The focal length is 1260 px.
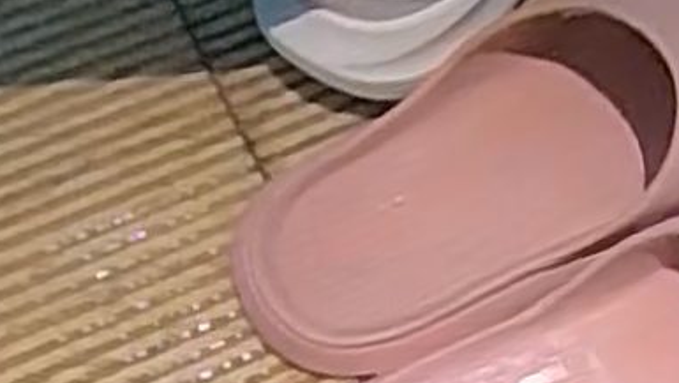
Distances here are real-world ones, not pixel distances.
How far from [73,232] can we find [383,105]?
12.3 centimetres

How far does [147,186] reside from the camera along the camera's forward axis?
1.586 feet

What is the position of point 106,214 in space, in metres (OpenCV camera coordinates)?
(-0.085, 0.009, 0.478)

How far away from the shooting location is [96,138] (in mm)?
492

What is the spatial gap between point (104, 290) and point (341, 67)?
0.117 metres

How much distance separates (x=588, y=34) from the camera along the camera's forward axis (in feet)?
1.553

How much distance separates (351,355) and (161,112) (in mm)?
127

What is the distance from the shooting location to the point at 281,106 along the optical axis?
1.632 ft

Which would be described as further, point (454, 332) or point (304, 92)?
point (304, 92)

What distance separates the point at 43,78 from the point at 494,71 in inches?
6.95

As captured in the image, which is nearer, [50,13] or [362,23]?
[362,23]

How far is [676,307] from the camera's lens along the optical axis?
0.433 metres

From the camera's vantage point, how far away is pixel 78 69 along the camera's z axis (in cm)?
50.9

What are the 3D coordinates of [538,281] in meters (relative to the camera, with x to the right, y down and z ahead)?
(0.069, 0.031, 0.433)

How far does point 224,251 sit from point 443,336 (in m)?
0.090

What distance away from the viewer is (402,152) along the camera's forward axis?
0.469 m

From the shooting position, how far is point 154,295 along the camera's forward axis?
1.513ft

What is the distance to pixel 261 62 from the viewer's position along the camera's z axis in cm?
50.4

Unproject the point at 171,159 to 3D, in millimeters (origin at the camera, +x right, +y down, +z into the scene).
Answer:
(-63, -12, 487)

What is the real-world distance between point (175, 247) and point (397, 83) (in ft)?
0.333

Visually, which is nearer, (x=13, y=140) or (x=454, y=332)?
(x=454, y=332)
